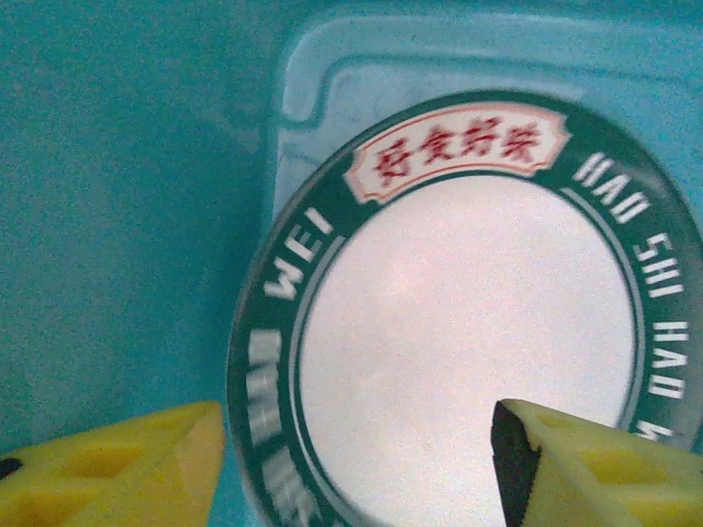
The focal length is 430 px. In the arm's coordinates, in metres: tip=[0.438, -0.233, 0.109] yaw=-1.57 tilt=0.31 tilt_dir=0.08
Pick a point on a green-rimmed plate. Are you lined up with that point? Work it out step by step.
Green-rimmed plate: at (472, 329)
Spot straight below the gripper: (358, 326)
Gap right in the picture ≈ 0.043 m
Gap up in the picture ≈ -0.001 m
Picture right, in the arm's axes = (cos(yaw), sin(yaw)) = (cos(-1.57), sin(-1.57)) = (0.001, -1.000)
Picture up, in the arm's axes = (-sin(yaw), cos(yaw)) = (1.000, 0.001)
Move = gap right × picture right + gap up × picture up = 0.043 × (0.001, -1.000) + (-0.001) × (1.000, 0.001) = (-0.001, -0.043) m
Goal = tip + move = (0.438, -0.233) + (-0.001, -0.043) = (0.437, -0.276) m
Distance to move = √((-0.001)² + (-0.043)²) = 0.043 m
Lined up (within 0.02 m)? 0.043 ≥ 0.02, so no
